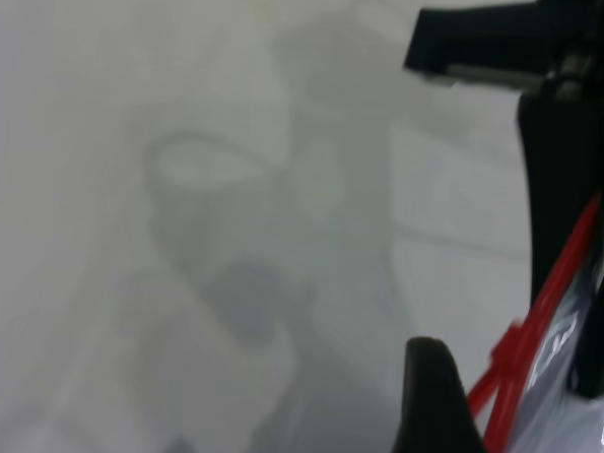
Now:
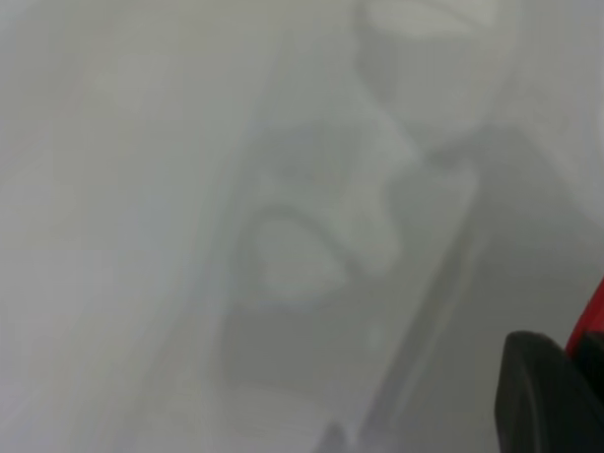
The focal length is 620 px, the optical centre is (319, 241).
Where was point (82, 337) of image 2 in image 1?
out of view
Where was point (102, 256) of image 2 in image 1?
out of view
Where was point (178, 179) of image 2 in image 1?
out of view
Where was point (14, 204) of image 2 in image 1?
out of view
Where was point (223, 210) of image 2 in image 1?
out of view
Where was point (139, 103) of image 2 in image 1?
out of view
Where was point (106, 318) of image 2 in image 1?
out of view
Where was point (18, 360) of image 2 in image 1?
out of view
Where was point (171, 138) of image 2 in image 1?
out of view
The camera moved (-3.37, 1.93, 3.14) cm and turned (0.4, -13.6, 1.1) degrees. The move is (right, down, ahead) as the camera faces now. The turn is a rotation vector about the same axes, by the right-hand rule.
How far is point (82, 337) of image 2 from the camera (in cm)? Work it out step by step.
Same point in image 1: out of view, so can't triangulate
Depth by eye ≈ 20.7 cm
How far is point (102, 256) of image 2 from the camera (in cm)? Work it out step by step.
Same point in image 1: out of view, so can't triangulate
Depth by eye ≈ 21.8 cm
